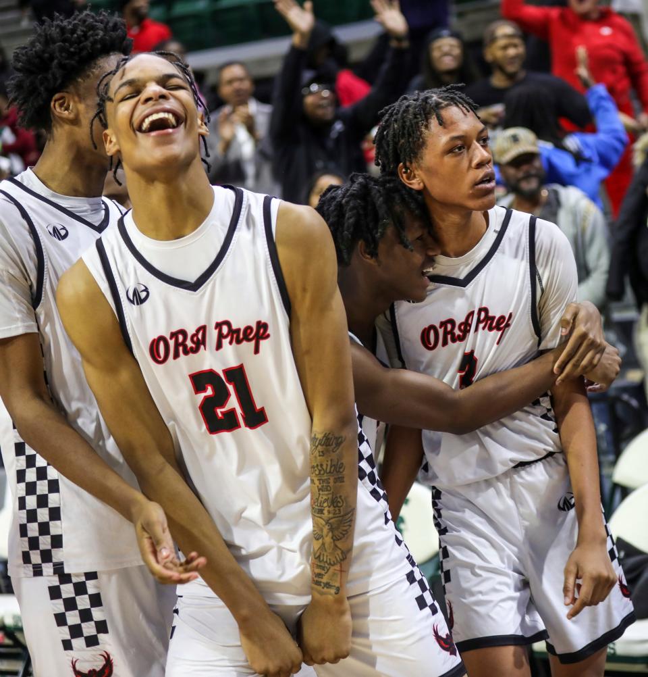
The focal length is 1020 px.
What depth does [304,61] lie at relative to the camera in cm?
660

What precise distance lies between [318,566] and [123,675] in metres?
0.77

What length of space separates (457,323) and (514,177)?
2912 millimetres

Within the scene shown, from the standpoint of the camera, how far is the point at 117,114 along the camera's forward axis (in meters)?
2.36

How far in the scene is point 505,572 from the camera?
286 cm

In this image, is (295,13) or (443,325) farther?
(295,13)

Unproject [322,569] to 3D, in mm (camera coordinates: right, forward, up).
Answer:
(-2, 2307, -524)

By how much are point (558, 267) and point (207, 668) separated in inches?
55.9

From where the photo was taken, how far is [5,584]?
4746 millimetres

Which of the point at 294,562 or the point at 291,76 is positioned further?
the point at 291,76

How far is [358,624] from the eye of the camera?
93.7 inches

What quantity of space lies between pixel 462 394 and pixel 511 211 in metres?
0.57

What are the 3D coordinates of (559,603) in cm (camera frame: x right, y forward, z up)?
(66, 287, -74)

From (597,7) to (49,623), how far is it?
20.8ft

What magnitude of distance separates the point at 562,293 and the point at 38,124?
5.17 feet

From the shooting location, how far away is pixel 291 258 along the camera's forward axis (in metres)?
2.32

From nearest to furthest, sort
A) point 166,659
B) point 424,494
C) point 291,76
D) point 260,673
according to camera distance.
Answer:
point 260,673 → point 166,659 → point 424,494 → point 291,76

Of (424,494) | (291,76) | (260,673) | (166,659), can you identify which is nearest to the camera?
(260,673)

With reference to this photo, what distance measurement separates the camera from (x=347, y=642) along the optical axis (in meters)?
2.32

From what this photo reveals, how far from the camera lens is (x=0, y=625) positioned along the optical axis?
4004 millimetres

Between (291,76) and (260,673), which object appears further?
(291,76)

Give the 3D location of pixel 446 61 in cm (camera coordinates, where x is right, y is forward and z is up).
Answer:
(79, 657, 178)

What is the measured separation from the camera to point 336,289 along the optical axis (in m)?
2.36
